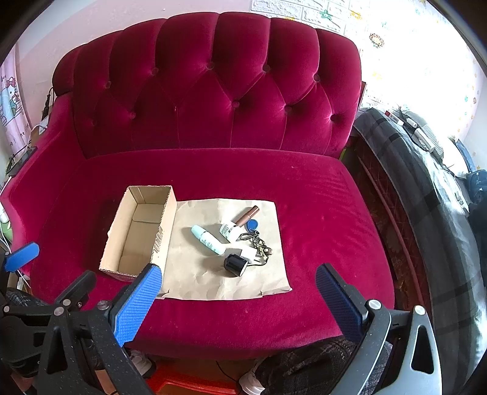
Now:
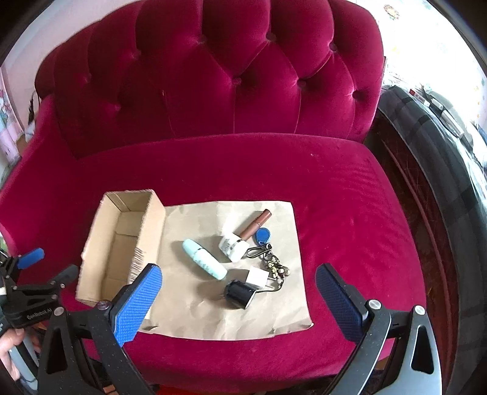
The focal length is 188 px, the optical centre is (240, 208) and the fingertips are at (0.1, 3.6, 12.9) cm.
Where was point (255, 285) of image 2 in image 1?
[247, 259]
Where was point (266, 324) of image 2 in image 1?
[256, 288]
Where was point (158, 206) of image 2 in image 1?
[173, 199]
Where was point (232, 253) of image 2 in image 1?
[230, 235]
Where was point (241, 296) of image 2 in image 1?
[238, 264]
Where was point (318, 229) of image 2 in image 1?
[295, 222]
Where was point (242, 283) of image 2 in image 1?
[237, 256]
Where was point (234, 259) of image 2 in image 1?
[231, 240]
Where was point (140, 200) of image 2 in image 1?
[158, 194]
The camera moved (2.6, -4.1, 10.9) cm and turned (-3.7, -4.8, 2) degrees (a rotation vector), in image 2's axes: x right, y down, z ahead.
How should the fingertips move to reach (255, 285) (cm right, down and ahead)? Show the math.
In image 1: (247, 259)
Lens distortion: too large to triangulate
Estimated depth ≈ 27.6 cm
Right of the camera ≈ 2.4 cm
Down from the camera ≈ 12.1 cm
From the fingertips = (right, down, depth) - fingertips = (2.4, 12.1, 27.6) - (0.1, 3.6, 12.9) = (2.3, 8.5, 14.7) cm
Between the fingers? no
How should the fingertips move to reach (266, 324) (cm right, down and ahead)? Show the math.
In image 1: (256, 288)
Lens distortion: too large to triangulate
Estimated depth ≈ 25.0 cm
Right of the camera ≈ 4.1 cm
Down from the camera ≈ 17.9 cm
From the fingertips = (right, down, depth) - fingertips = (4.1, 17.9, 25.0) - (0.1, 3.6, 12.9) = (4.0, 14.3, 12.1) cm
Between the fingers? no
